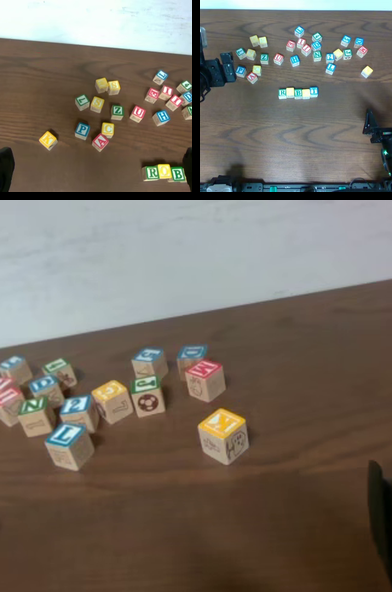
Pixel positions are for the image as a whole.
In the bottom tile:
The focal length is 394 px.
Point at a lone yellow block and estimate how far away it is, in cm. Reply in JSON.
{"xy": [223, 433], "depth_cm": 31.5}
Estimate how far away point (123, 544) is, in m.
0.29
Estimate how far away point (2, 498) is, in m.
0.35
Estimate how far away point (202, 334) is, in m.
0.54
